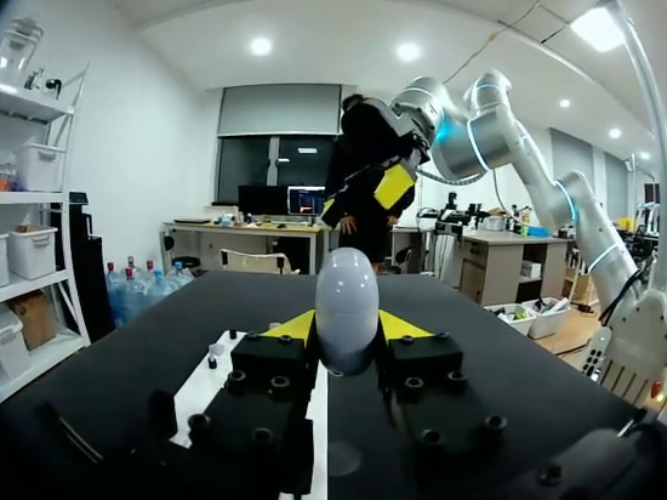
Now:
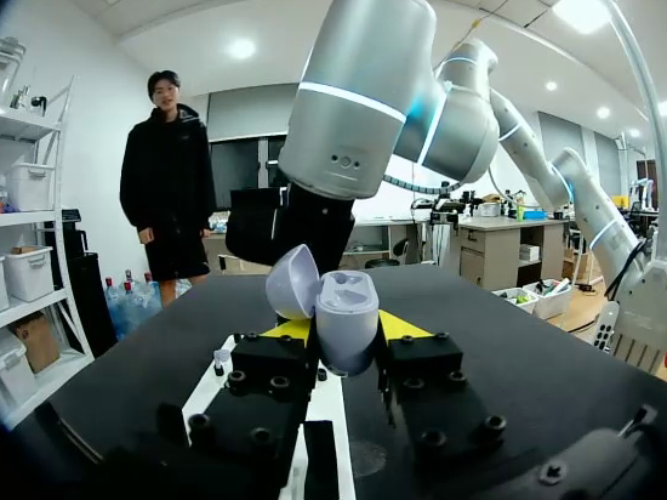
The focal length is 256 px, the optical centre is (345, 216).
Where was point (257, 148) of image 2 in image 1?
[268, 145]
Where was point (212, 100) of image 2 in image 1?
[227, 94]
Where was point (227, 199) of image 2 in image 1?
[235, 194]
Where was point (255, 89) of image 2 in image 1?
[270, 86]
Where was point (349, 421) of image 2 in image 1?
[330, 421]
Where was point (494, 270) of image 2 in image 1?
[493, 284]
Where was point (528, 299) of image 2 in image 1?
[525, 315]
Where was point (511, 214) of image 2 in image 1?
[515, 229]
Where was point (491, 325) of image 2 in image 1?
[483, 341]
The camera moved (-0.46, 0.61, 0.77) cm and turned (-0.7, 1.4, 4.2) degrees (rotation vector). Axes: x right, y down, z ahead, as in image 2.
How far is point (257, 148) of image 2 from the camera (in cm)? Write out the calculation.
Same point in image 1: (268, 145)
Lens distortion: small
Corrected for the turn = (268, 145) rotated by (0.7, -1.4, -4.2) degrees = (256, 147)
Shift in x = 256 - 257 = -1 px, too small to triangulate
Depth: about 308.6 cm
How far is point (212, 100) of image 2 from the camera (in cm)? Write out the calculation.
Same point in image 1: (227, 94)
Lens distortion: too large to triangulate
Depth: about 289.8 cm
